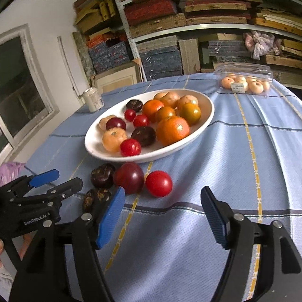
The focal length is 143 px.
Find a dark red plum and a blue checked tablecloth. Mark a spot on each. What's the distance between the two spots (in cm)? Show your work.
Dark red plum: at (129, 177), depth ≈ 16.3 cm
Blue checked tablecloth: at (280, 162), depth ≈ 15.2 cm
Offset across the image ≈ 20.9 cm
Depth offset = 16.3 − 15.2 = 1.1 cm
Distance = √(offset across the image² + depth offset²) = √(20.9² + 1.1²) = 20.9 cm
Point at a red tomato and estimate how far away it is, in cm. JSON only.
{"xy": [158, 183], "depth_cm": 15.9}
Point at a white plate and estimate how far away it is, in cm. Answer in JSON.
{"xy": [208, 116], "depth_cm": 22.1}
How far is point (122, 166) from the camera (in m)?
0.17
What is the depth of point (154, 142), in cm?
23.6
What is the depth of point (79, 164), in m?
0.26
